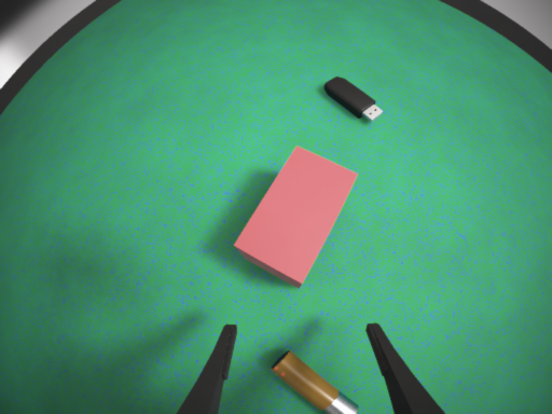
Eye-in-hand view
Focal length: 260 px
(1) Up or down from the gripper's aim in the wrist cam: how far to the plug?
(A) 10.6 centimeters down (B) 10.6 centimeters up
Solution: (B) 10.6 centimeters up
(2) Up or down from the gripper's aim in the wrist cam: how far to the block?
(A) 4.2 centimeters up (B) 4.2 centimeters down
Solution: (A) 4.2 centimeters up
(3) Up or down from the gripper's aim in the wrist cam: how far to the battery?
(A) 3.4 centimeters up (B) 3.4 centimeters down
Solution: (B) 3.4 centimeters down
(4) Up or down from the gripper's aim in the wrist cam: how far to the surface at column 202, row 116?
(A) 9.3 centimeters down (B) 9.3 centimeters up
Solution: (B) 9.3 centimeters up
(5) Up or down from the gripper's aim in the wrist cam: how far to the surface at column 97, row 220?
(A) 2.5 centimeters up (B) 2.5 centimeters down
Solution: (A) 2.5 centimeters up
